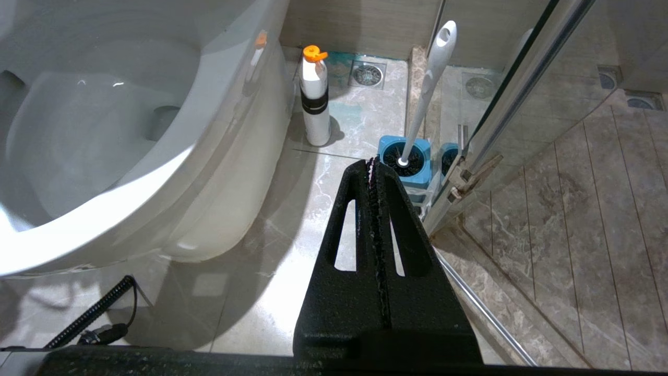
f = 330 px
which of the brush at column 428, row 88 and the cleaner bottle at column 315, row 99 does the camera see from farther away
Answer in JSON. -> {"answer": "cleaner bottle"}
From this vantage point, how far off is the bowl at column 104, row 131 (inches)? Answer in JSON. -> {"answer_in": 21.8}
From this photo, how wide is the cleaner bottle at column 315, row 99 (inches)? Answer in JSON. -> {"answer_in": 2.3}
